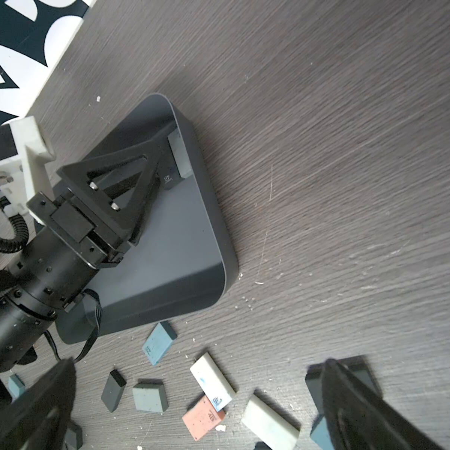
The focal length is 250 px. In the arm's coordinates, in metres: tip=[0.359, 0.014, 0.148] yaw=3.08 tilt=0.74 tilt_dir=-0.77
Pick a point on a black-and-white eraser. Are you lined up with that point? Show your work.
Black-and-white eraser: at (176, 160)
Where the gripper would land, going straight down: (300, 292)
Gap right in the image ≈ -0.119 m
Gap up in the image ≈ 0.113 m
Image right, in the arm's axes = (cos(yaw), sin(yaw)) = (cos(3.08), sin(3.08)) = (-0.998, 0.062)
Image up, in the arm's axes = (-sin(yaw), cos(yaw)) = (-0.062, -0.998)
Move = gap right × image right + gap up × image up = -0.119 × (-0.998, 0.062) + 0.113 × (-0.062, -0.998) = (0.112, -0.120) m
New position = tip + move = (0.359, 0.014) + (0.112, -0.120) = (0.471, -0.106) m
Length of the move = √(0.112² + (-0.120)²) = 0.164 m
Lined up (within 0.02 m)? 0.164 ≥ 0.02, so no
